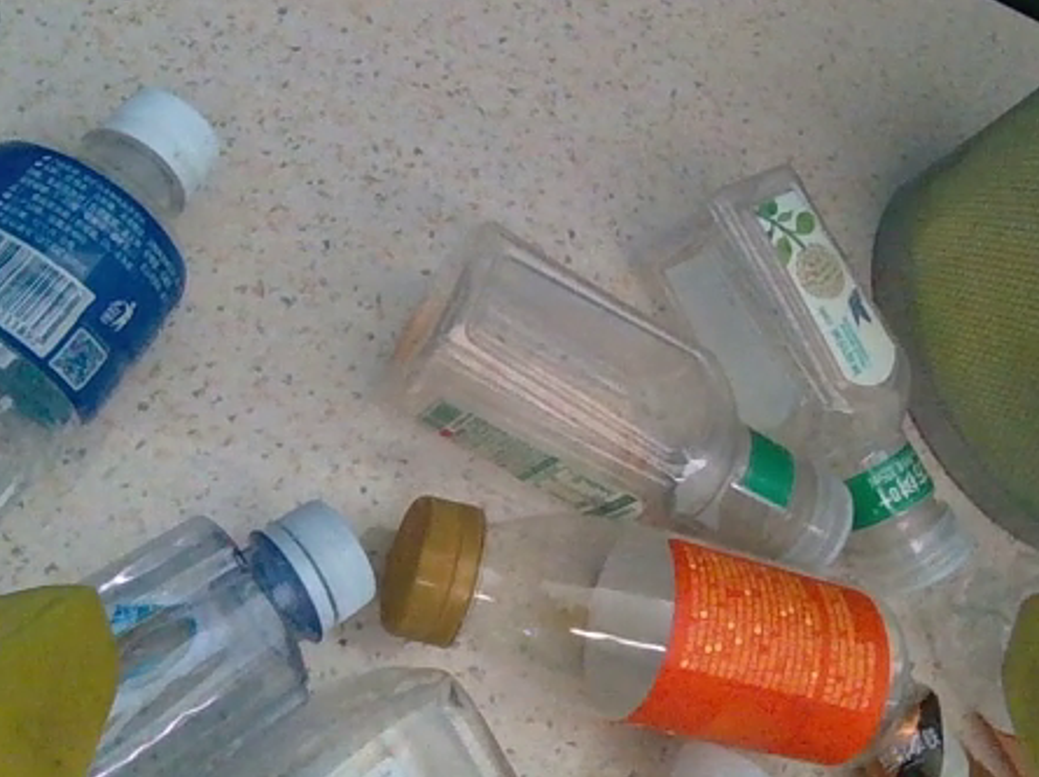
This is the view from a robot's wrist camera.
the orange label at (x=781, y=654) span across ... 0.052 m
